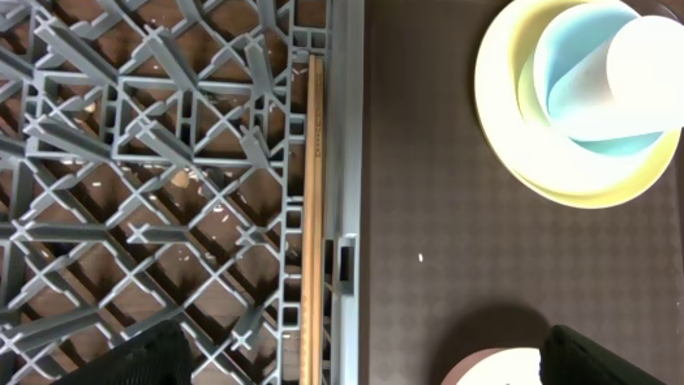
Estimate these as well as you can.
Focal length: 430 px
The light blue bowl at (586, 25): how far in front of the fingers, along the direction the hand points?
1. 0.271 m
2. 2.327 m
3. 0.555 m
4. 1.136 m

1

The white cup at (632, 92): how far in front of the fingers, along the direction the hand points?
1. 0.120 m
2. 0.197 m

2

